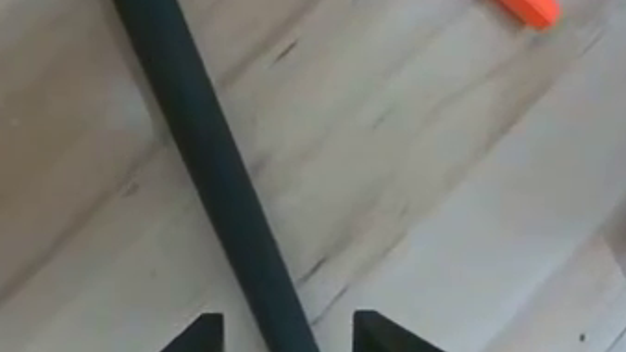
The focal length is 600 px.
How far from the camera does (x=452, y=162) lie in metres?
0.144

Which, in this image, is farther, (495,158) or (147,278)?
(495,158)

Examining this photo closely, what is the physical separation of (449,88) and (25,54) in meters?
0.089

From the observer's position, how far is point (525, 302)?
6.52 inches

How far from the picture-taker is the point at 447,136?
5.59 inches

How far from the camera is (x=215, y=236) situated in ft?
0.385

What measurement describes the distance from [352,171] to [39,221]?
0.064 m

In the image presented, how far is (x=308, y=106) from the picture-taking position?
0.403 ft

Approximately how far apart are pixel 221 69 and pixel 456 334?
0.299 feet

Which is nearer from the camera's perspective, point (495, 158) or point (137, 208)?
point (137, 208)

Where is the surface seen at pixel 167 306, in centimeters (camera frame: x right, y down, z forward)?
(-2.9, 2.6, 11.5)

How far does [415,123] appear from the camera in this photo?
0.137m

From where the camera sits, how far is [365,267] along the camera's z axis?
137mm

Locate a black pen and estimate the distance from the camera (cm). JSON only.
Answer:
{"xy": [200, 134], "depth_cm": 10.6}

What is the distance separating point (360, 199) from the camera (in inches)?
5.24

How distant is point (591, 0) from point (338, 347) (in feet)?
0.334

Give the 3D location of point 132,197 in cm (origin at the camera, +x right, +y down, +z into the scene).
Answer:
(-3.3, 0.4, 10.8)
